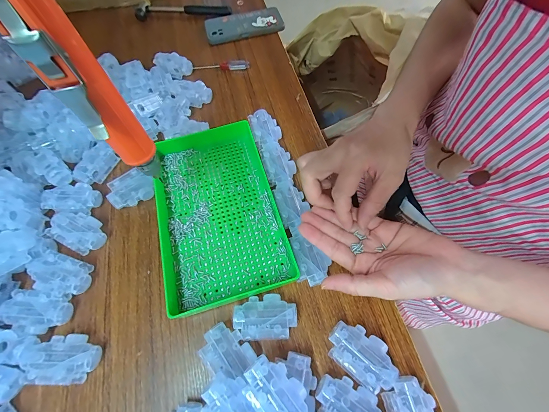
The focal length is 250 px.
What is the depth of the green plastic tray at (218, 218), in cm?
34.2
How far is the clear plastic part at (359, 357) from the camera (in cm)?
26.6
